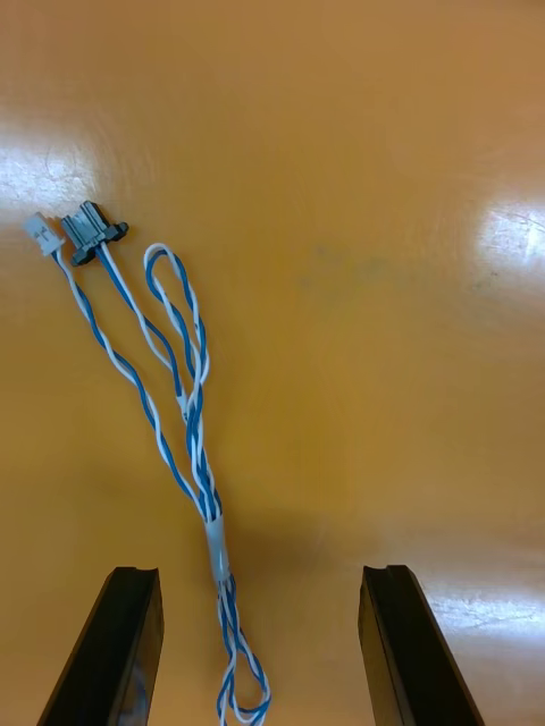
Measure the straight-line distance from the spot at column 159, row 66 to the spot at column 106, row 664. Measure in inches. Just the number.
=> 4.8
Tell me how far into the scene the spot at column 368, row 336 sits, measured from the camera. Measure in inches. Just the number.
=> 4.4
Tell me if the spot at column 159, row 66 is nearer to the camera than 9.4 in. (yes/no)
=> yes
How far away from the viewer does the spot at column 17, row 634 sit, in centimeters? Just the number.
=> 13.4
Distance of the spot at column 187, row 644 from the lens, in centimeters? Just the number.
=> 13.5
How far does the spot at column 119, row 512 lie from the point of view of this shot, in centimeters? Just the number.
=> 12.4
